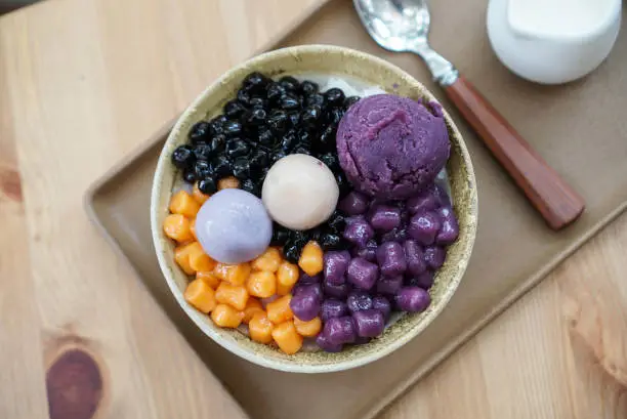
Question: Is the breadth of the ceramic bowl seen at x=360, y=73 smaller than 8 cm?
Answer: No

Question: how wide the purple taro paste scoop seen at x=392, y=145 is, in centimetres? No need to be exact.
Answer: About 5 cm, judging by the image.

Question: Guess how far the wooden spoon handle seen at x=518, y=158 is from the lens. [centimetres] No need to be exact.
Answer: 47 cm.

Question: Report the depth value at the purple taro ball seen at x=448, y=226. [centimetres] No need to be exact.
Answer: Depth: 44 cm.

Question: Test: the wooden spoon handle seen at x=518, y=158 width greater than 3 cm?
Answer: No

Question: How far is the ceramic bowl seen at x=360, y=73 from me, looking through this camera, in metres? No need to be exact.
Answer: Somewhere near 0.47 m.

